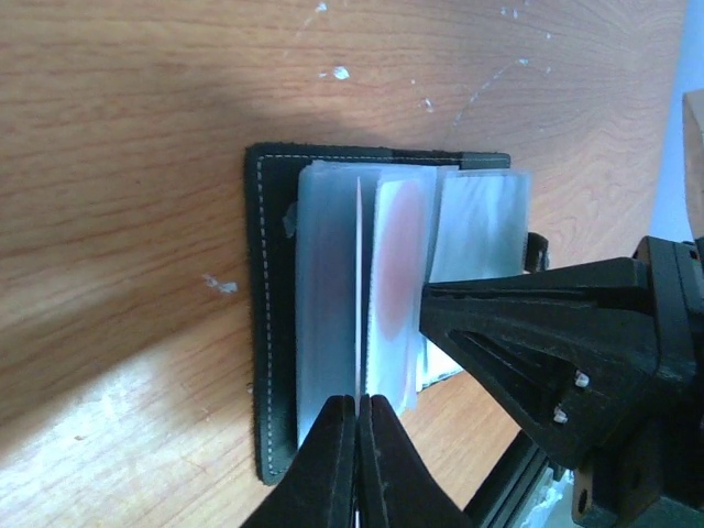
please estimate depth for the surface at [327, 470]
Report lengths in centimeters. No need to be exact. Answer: I'd say 6 centimeters.
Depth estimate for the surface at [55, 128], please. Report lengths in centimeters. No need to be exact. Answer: 8 centimeters or so.
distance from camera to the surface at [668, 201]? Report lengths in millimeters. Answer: 602 millimeters, roughly.
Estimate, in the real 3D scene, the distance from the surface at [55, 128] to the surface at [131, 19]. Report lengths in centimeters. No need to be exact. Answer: Somewhere around 3 centimeters.
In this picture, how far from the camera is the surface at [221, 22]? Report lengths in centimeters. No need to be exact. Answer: Its depth is about 10 centimeters.
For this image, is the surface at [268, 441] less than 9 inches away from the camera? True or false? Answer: true
